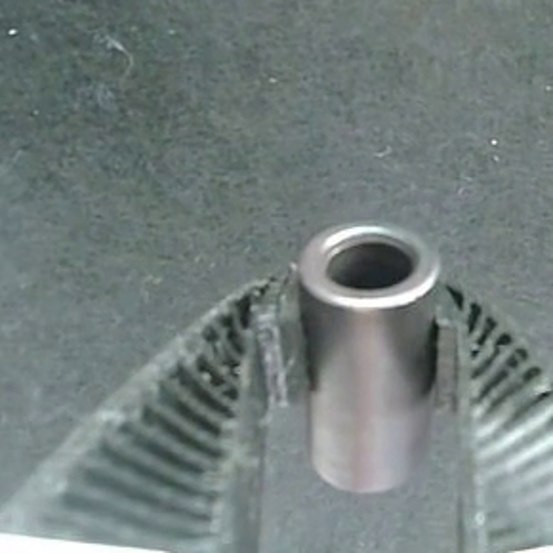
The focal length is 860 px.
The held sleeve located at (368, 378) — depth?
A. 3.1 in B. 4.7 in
B.
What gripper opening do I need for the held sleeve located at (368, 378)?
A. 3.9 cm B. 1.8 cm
B.
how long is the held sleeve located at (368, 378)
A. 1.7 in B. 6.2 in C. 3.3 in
A.
